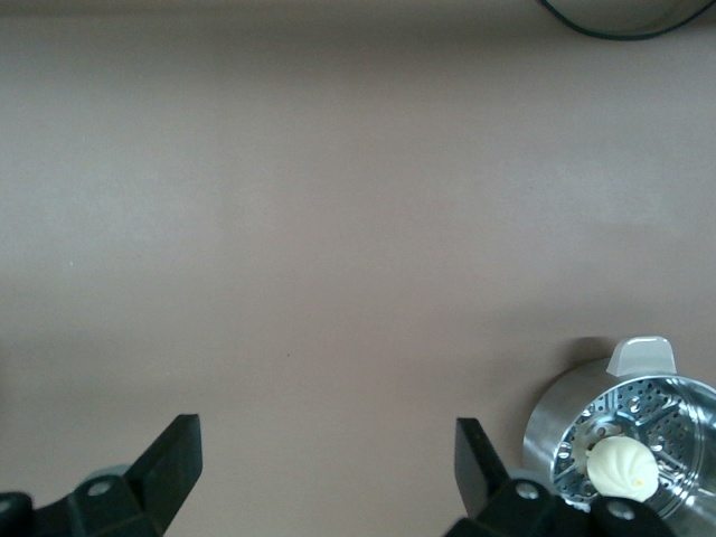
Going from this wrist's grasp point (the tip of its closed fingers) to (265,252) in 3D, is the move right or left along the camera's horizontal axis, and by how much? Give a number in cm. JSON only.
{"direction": "left", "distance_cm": 10.3}

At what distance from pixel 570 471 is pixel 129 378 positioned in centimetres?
56.5

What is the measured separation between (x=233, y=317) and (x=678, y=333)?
559 mm

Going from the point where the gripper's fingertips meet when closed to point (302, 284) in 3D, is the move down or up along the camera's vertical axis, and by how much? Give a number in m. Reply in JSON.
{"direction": "up", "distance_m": 0.042}

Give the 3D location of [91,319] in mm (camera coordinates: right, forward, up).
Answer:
(-325, 517, -59)

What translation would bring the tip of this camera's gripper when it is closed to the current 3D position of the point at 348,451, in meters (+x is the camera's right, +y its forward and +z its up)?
(-0.005, 0.376, -0.167)

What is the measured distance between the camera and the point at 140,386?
0.525 m

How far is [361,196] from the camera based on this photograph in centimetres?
51.9

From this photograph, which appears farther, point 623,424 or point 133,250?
point 623,424

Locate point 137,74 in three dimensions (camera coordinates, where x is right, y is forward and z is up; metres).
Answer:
(-0.261, 0.500, 0.228)

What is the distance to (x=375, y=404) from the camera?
0.537 meters

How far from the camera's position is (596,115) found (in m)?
0.523

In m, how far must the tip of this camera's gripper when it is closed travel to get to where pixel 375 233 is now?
0.374

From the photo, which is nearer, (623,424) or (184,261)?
(184,261)

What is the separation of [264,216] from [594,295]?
41.8cm

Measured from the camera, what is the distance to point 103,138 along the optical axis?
0.503 metres

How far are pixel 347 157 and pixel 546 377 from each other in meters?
0.369

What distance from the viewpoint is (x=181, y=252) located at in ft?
1.690

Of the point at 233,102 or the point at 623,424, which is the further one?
the point at 623,424

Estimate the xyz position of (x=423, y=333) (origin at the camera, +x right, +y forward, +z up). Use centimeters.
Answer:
(7.7, 53.3, -7.8)

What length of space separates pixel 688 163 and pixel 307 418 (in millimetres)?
568

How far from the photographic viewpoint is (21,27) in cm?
49.2

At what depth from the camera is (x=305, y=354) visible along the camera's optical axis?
0.529m

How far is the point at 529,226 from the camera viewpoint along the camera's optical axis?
0.529m

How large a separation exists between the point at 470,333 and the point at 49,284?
51.2 cm
